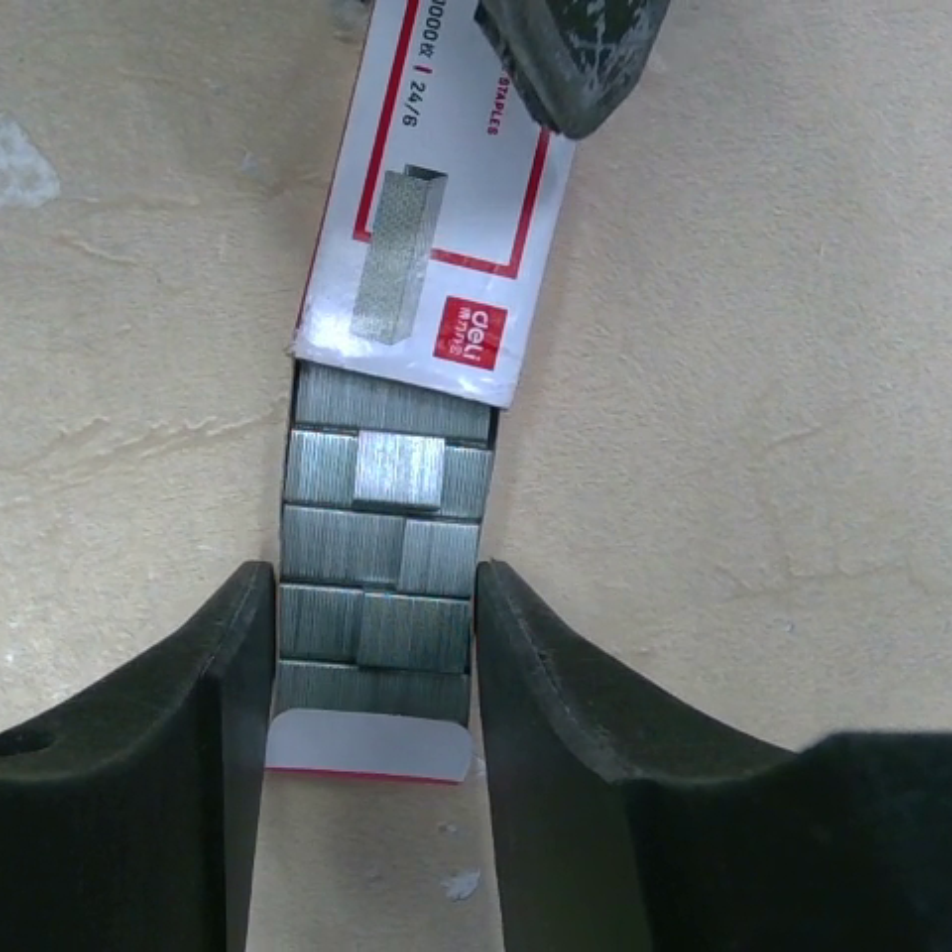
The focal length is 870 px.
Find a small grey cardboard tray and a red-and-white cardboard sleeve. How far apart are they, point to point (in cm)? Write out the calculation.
Small grey cardboard tray: at (371, 744), depth ≈ 14.6 cm
Red-and-white cardboard sleeve: at (431, 219), depth ≈ 13.5 cm
Offset across the image ≈ 8.6 cm
Depth offset = 14.6 - 13.5 = 1.1 cm
Total distance = sqrt(offset across the image^2 + depth offset^2) = sqrt(8.6^2 + 1.1^2) = 8.7 cm
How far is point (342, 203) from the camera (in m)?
0.134
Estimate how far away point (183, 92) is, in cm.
14.7
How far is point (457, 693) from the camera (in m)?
0.147
